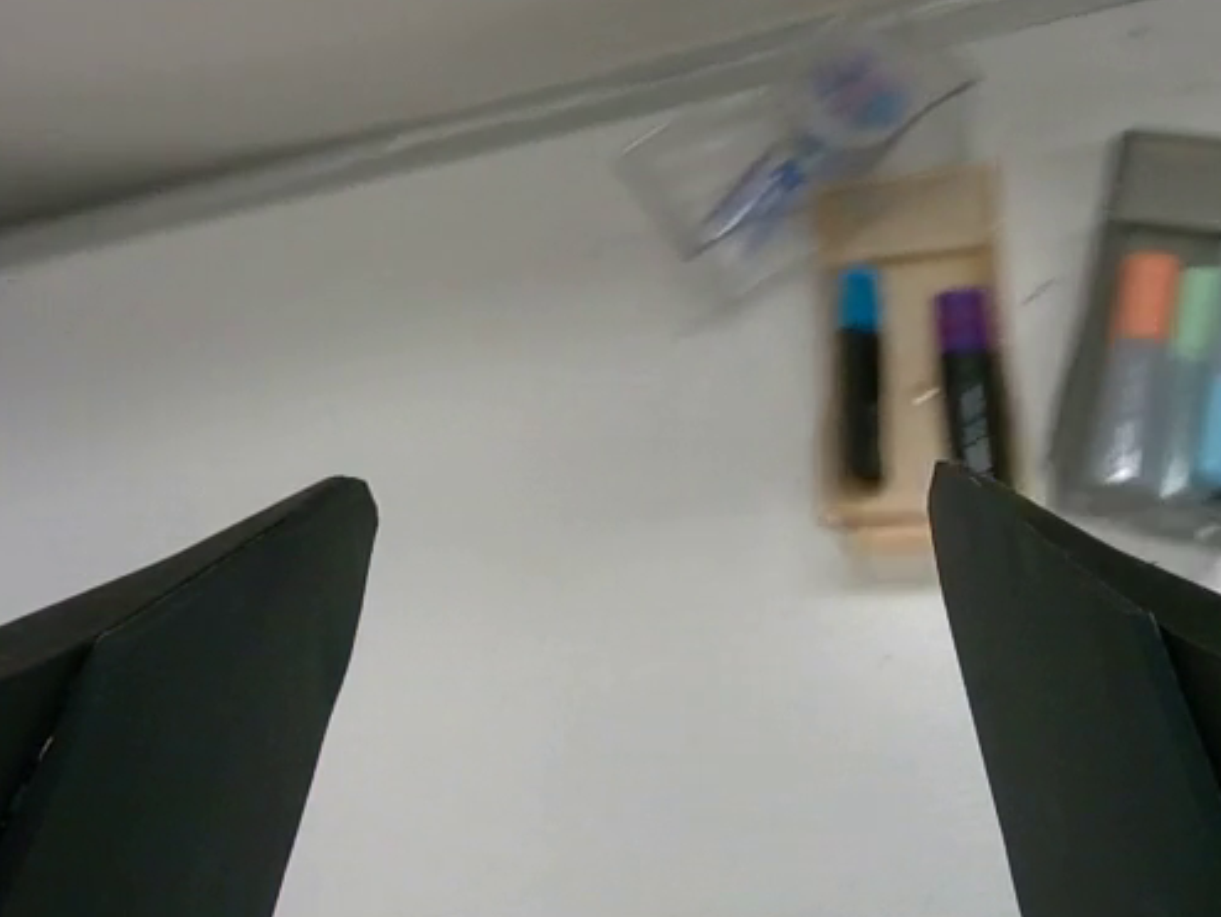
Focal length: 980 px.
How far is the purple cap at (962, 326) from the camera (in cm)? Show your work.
Real size ≈ 3.0 cm
Edge pixels: (959, 290), (965, 352)
Size in the image = sqrt((965 - 959)^2 + (352 - 290)^2) = 62 px
Depth = focal length * real size / size in the image = 980 * 3.0 / 62 = 47.4 cm
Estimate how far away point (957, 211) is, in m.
0.482
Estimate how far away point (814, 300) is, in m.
0.499
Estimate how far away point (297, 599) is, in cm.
12.0
